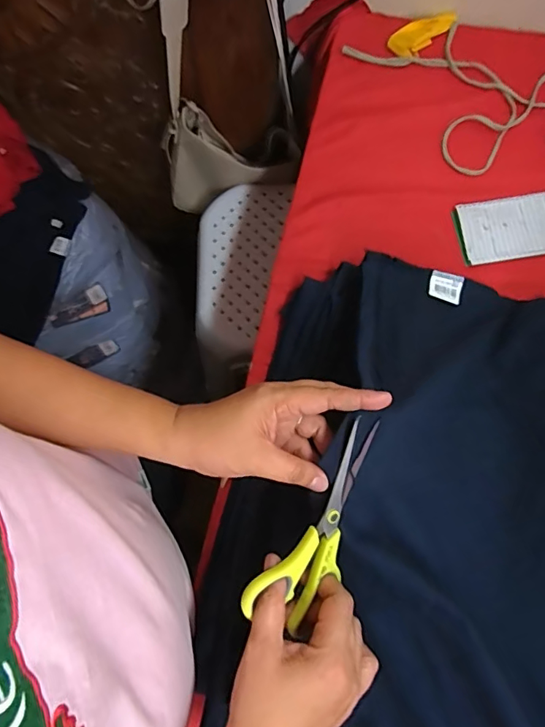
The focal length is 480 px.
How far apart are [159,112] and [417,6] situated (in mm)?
476

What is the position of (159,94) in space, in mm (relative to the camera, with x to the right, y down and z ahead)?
(-206, -490, 855)

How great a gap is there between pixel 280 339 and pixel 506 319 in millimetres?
253

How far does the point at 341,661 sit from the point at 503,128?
2.174ft

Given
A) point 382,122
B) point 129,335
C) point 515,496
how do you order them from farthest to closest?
point 129,335 > point 382,122 > point 515,496

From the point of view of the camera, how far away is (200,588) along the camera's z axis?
536mm

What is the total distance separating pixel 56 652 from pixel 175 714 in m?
0.168

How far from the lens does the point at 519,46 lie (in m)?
0.690

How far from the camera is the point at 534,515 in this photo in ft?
1.388

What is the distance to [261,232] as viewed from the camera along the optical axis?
0.859 metres

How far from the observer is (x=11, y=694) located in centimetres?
21.2

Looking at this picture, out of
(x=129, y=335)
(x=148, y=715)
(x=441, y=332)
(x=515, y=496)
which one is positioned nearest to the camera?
(x=148, y=715)

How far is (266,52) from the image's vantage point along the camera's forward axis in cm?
77.6

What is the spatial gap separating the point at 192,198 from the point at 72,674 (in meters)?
0.864

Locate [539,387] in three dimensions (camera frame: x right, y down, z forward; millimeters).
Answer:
(250, 22, 456)

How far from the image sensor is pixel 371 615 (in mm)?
424

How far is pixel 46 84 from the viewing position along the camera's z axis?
2.802ft

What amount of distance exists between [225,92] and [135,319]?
1.692ft

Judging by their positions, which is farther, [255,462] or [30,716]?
[255,462]

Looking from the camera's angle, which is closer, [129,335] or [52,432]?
[52,432]

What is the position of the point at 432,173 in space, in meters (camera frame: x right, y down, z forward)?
(0.213, -0.255, 0.638)

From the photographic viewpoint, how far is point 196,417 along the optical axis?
377 millimetres

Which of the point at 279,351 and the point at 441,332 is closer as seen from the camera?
the point at 441,332
